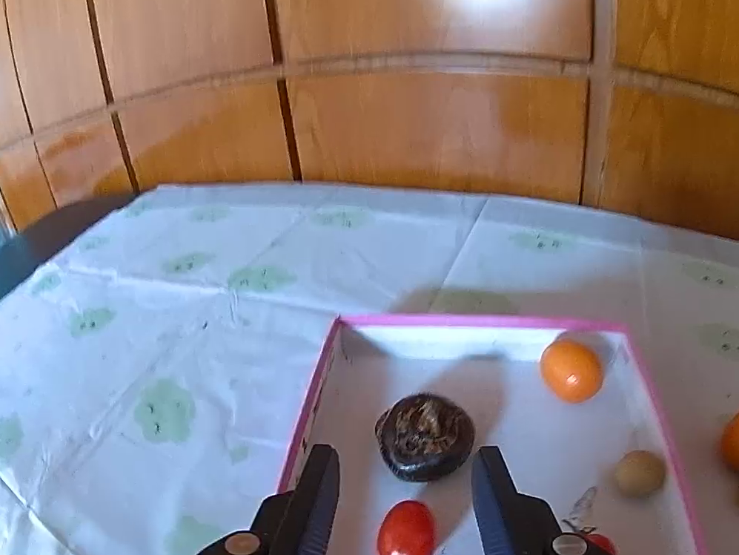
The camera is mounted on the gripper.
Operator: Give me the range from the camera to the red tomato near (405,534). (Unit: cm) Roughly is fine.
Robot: 18
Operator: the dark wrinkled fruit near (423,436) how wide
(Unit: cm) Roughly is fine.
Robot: 5
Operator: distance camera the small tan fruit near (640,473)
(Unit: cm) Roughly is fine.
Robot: 19
